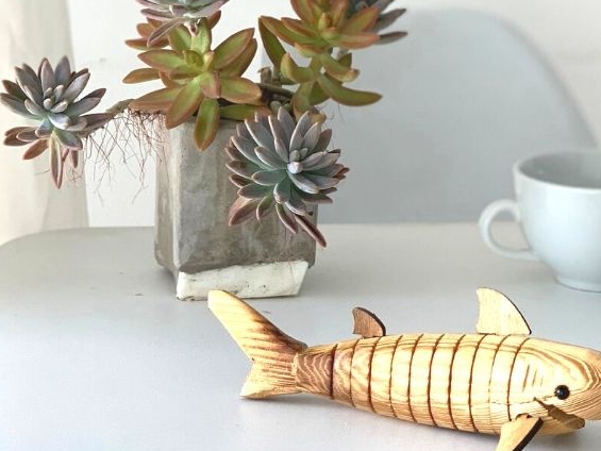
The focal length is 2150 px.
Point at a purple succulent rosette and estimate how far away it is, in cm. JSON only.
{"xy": [283, 169], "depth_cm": 121.2}
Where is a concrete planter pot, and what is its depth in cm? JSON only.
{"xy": [210, 230], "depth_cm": 127.2}
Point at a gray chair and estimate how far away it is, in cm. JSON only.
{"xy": [447, 120], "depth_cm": 179.8}
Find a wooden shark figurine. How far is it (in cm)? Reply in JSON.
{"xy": [439, 372], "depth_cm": 106.5}
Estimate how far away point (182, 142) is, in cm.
127.3
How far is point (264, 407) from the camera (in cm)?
110.8
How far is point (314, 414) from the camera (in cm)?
110.0
